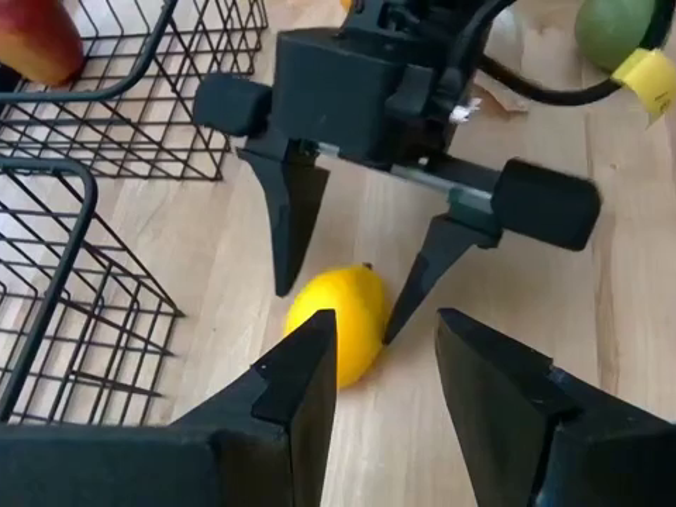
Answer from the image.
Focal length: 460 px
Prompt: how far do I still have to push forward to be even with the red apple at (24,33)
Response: Estimated 30.4 centimetres.

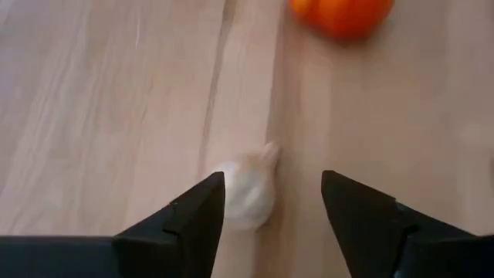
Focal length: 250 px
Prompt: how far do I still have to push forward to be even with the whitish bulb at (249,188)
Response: Estimated 2.4 centimetres.

